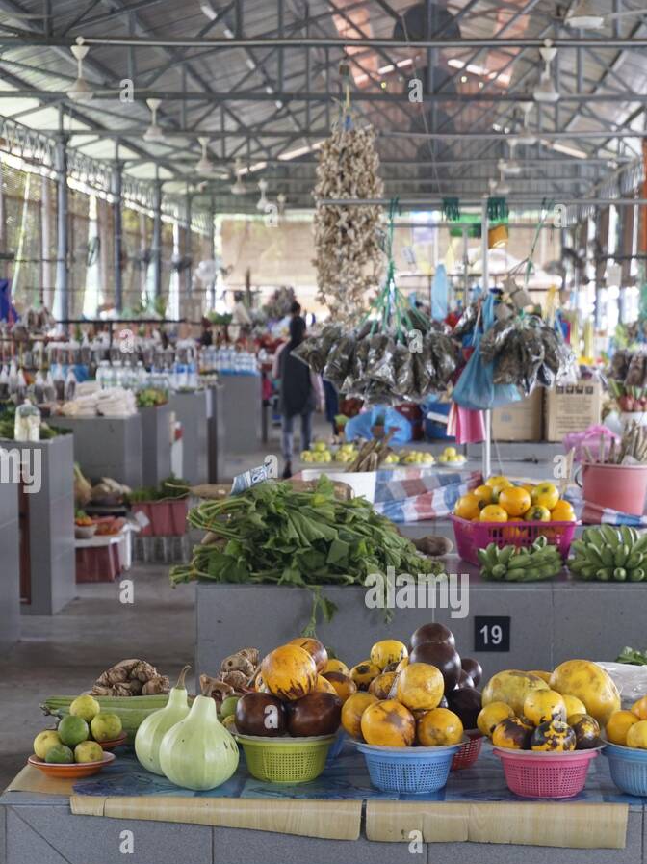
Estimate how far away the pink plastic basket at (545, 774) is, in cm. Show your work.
Opposite edges: (493, 750), (598, 750)
Physical size: about 20.6 cm
Size in the image = 598 - 493 = 105 px
Focal length: about 1540 px
Distance from the camera = focal length * physical size / size in the image = 1540 * 20.6 / 105 = 302.1 cm
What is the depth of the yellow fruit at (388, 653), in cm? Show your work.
Opposite edges: (369, 655), (408, 655)
Physical size: about 8.5 cm
Size in the image = 408 - 369 = 39 px
Distance from the camera = focal length * physical size / size in the image = 1540 * 8.5 / 39 = 335.6 cm
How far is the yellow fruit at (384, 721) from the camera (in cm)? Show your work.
Opposite edges: (360, 724), (415, 724)
Physical size: about 10.8 cm
Size in the image = 415 - 360 = 55 px
Distance from the camera = focal length * physical size / size in the image = 1540 * 10.8 / 55 = 302.4 cm
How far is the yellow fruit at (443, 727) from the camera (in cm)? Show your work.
Opposite edges: (416, 728), (463, 728)
Physical size: about 9.2 cm
Size in the image = 463 - 416 = 47 px
Distance from the camera = focal length * physical size / size in the image = 1540 * 9.2 / 47 = 301.4 cm
